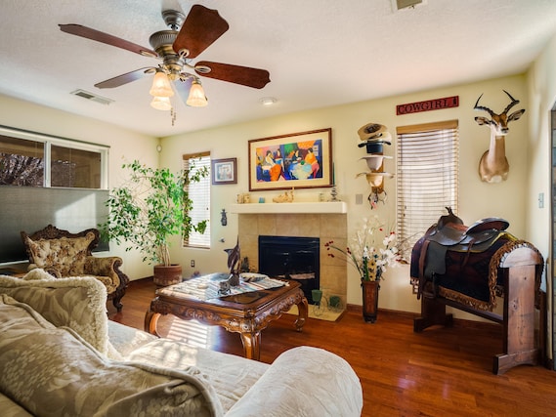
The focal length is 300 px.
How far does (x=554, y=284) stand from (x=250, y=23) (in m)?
2.91

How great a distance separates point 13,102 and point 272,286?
12.1 feet

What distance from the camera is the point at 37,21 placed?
2.01 m

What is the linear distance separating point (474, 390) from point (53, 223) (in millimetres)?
4686

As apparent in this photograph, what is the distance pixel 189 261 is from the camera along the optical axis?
4.96m

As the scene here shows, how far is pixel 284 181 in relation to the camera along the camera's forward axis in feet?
13.4

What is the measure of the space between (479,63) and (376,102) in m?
1.05

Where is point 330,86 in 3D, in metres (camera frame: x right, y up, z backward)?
(0.55, 1.30, -3.21)

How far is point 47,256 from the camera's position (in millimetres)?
3312

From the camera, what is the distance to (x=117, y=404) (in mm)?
505

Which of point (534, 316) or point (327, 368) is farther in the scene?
point (534, 316)

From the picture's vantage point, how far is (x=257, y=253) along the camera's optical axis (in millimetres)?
4334

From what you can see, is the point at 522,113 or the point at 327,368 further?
the point at 522,113

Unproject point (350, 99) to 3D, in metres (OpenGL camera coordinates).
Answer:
(0.85, 1.30, -3.59)

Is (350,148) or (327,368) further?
(350,148)

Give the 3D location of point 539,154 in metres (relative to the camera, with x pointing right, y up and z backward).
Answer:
(2.18, 0.45, -2.61)

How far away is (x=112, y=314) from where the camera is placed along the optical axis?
11.3 feet

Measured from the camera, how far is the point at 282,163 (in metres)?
4.10

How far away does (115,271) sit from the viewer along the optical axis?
3.51 metres

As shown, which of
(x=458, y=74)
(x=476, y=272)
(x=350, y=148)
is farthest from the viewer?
(x=350, y=148)

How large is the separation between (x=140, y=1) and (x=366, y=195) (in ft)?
9.40

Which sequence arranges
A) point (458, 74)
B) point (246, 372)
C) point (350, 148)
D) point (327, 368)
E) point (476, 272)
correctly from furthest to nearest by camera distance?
point (350, 148)
point (458, 74)
point (476, 272)
point (246, 372)
point (327, 368)

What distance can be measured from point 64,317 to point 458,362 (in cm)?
275
